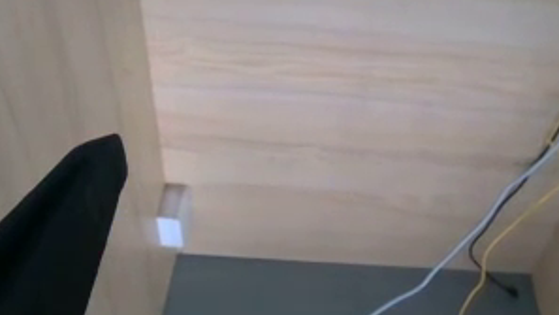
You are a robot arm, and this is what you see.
- Tell me the distance from the viewpoint to pixel [330, 114]. Use a full sentence.
- The distance between the lens and pixel [330, 114] is 1012 millimetres.
- Tell me the distance from the viewpoint to pixel [119, 272]. Use a full sentence.
- The distance between the lens and pixel [119, 272] is 892 millimetres.
- Tell me the distance from the viewpoint to pixel [130, 87]. Use a full sentence.
- The distance between the lens and pixel [130, 87] is 864 millimetres.
- Tell me the distance from the viewpoint to pixel [418, 42]. Use a full sentence.
- The distance between the lens and pixel [418, 42] is 916 millimetres.
- Tell me the distance from the viewpoint to pixel [155, 182]. Use a full sentence.
- The distance between the lens and pixel [155, 182] is 1043 millimetres.
